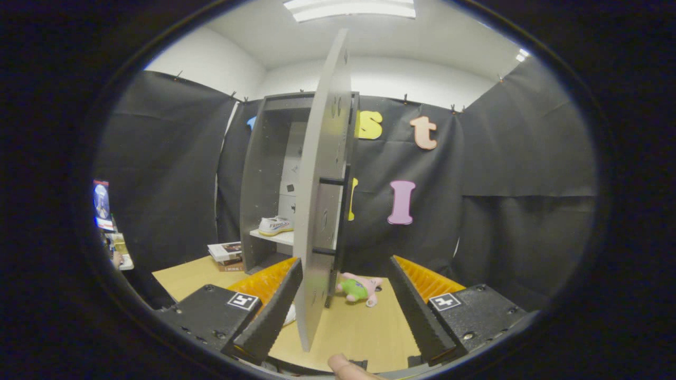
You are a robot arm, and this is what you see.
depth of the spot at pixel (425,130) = 99.2 cm.
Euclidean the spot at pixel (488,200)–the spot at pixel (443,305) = 100.0 cm.
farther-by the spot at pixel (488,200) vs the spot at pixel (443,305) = 65.3 cm.
